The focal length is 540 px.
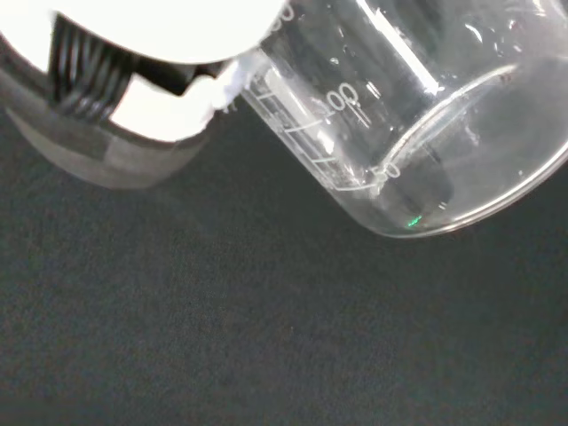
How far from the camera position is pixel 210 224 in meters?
0.259

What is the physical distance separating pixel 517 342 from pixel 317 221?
0.441 ft

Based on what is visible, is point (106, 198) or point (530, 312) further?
point (530, 312)

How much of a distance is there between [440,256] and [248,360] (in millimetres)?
112

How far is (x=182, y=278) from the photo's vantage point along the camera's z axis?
0.861ft

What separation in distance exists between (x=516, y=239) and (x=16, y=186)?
0.245m

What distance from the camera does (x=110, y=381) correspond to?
268 mm

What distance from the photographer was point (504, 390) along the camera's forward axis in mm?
305

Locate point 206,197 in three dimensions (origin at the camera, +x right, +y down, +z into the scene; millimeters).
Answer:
(-38, -8, 256)

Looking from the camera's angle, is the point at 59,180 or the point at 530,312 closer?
the point at 59,180

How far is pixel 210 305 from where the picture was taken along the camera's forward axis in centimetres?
26.7

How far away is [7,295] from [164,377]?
8.3cm

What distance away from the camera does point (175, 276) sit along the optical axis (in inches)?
10.30

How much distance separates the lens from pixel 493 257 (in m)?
0.285

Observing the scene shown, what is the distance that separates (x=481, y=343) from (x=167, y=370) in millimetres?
166

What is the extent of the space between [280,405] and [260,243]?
0.088 metres

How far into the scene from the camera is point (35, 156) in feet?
0.791

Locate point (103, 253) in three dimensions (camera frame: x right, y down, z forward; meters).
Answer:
(-0.085, 0.018, 0.254)

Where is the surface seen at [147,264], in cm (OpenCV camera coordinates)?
(-6.6, 2.4, 25.8)

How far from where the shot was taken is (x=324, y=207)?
0.871ft
